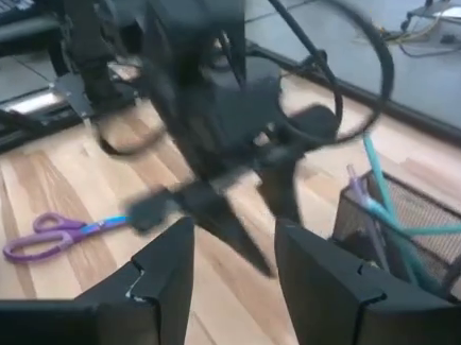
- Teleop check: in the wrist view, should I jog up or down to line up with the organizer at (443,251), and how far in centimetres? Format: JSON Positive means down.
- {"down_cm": 11.2}
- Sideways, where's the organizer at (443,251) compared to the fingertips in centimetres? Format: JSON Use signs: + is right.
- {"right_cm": 19.6}
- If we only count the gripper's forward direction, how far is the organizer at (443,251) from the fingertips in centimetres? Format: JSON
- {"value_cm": 15.6}
